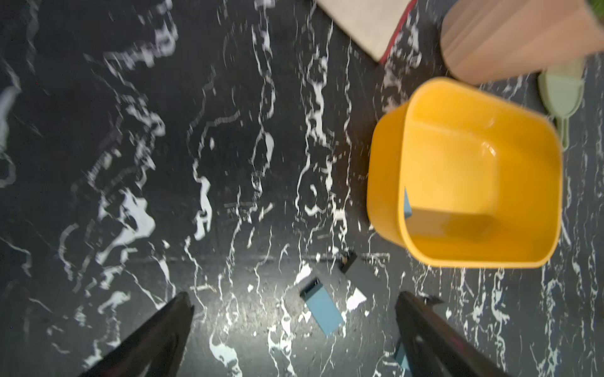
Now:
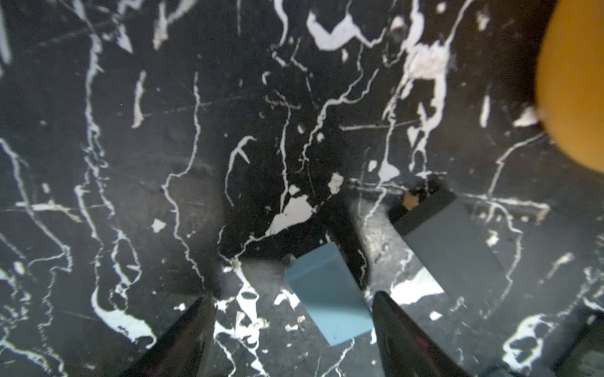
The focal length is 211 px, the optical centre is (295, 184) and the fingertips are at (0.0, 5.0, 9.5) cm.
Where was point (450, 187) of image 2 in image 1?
[356, 252]
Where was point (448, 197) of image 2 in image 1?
[355, 257]
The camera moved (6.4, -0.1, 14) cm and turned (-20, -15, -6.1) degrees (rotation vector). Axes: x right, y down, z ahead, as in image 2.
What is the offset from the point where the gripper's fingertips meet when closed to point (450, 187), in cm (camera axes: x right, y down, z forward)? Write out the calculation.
Match in image 1: (356, 252)
Lens distortion: small
With the camera's turn undone = (356, 252) rotated by (20, 15, 6.1) degrees = (413, 188)
Shift in x = 413 - 450 = -37 px
Pixels from centre = 413 - 295 = 118 px
Depth = (focal length * move right - pixels from centre * move ahead) / shift = (211 * 6.4 - 118 * 14) / (-37) = (1350.4 - 1652) / (-37) = -301.6 / (-37) = 8.2 cm
Right of the camera = (x - centre x) * depth / focal length = (450 - 295) * 8.2 / 211 = 6.0 cm
Down from the camera = (y - centre y) * depth / focal length = (187 - 184) * 8.2 / 211 = 0.1 cm
Offset = (right, down, depth) - fingertips = (6.0, 0.1, 8.2) - (0.0, 5.0, 9.5) = (6.0, -4.9, -1.3) cm
Between the fingers? no
